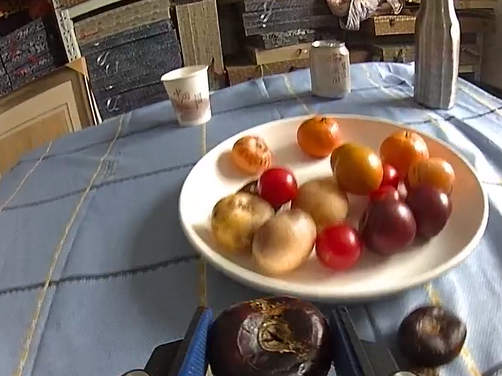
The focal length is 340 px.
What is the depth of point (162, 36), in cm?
110.9
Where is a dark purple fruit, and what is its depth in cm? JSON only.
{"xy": [270, 350], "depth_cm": 10.4}
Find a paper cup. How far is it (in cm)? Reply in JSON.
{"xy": [187, 90], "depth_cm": 45.0}
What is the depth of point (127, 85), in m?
1.188
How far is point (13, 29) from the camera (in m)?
0.962
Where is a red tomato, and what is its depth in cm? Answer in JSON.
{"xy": [337, 244], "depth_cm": 21.2}
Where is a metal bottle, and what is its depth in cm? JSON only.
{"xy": [438, 31], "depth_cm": 38.1}
